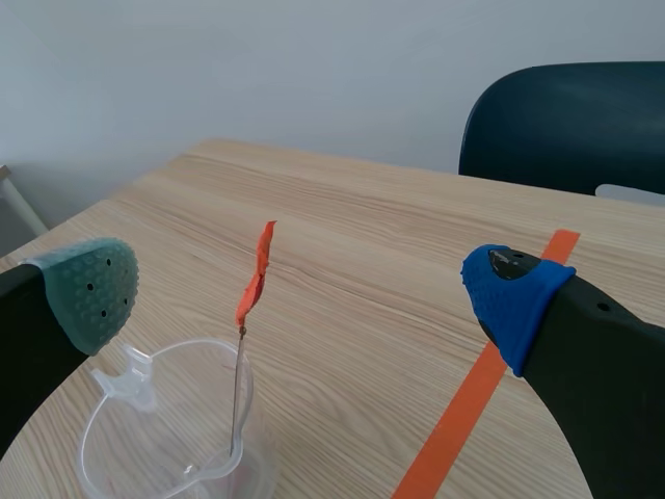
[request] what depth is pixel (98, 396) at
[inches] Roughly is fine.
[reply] 14 in
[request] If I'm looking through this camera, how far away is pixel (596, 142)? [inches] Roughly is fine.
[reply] 18 in
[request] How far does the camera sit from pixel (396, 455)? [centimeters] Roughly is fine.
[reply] 25 cm
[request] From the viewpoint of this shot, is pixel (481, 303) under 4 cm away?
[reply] No
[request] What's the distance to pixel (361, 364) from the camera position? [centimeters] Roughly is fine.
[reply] 31 cm
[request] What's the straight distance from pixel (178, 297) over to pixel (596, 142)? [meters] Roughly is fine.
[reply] 0.50 m
